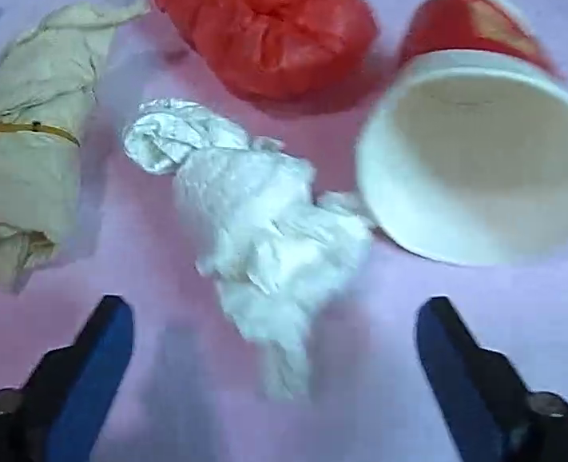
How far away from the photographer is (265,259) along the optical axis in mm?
119

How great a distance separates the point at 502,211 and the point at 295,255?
7.0 centimetres

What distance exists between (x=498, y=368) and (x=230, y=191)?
0.076 metres

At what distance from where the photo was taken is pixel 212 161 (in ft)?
0.415

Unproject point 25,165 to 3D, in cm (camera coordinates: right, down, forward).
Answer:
(-8.4, -2.0, 14.4)

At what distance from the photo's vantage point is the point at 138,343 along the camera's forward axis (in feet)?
0.462

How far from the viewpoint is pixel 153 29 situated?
0.225m

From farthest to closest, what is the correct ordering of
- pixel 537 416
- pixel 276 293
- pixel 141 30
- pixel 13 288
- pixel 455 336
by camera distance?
pixel 141 30, pixel 13 288, pixel 276 293, pixel 455 336, pixel 537 416

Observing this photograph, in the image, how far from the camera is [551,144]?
0.372ft

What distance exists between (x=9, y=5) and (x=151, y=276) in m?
0.227

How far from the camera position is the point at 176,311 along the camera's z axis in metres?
0.146

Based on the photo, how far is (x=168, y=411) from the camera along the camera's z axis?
0.426ft

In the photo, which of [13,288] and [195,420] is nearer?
[195,420]

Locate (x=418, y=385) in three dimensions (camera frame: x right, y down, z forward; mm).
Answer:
(38, 44, 131)

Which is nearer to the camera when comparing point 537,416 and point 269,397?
point 537,416

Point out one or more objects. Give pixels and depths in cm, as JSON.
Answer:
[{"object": "red plastic bag", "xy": [268, 14], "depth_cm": 16.2}, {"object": "red cup", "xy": [474, 143], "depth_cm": 12.4}, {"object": "beige paper wad", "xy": [18, 135], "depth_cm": 14.7}, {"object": "crumpled white tissue", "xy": [260, 207], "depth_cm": 12.1}]

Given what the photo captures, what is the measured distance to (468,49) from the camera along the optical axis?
110 millimetres
